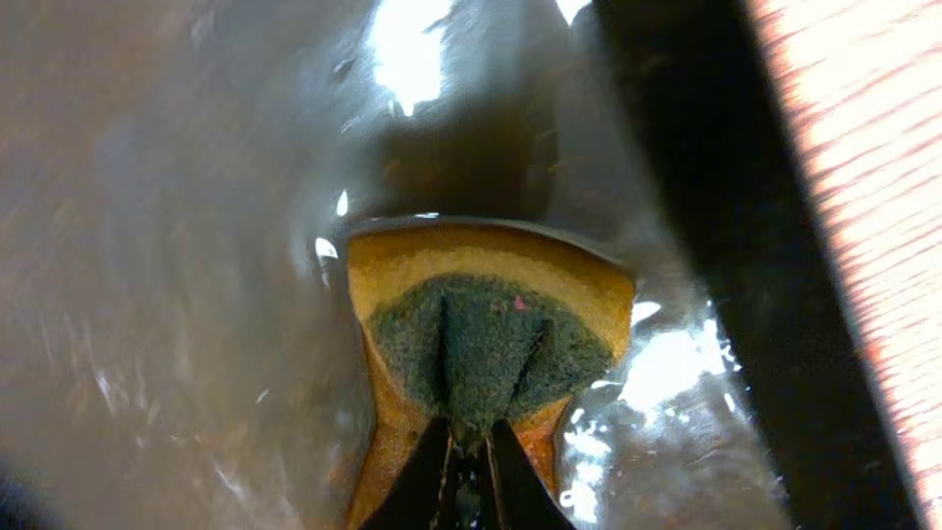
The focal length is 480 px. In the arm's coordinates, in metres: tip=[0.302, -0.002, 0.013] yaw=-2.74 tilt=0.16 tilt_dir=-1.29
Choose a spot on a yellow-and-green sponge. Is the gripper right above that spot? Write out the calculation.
Yellow-and-green sponge: pixel (486, 318)
Spot straight below the gripper: (465, 392)
Gap right in the image ≈ 0.004 m
Gap up in the image ≈ 0.024 m
Image right, in the arm's axes = (cos(yaw), sin(yaw)) = (cos(-2.74), sin(-2.74)) = (-0.920, -0.391)
Image up, in the arm's axes = (-sin(yaw), cos(yaw)) = (0.391, -0.920)
Move = gap right × image right + gap up × image up = 0.004 × (-0.920, -0.391) + 0.024 × (0.391, -0.920) = (0.006, -0.024) m
Target = tip + move = (0.302, -0.002) + (0.006, -0.024) = (0.308, -0.026) m
Distance to move = √(0.006² + (-0.024)²) = 0.025 m
Lined up (within 0.02 m)? 0.025 ≥ 0.02, so no
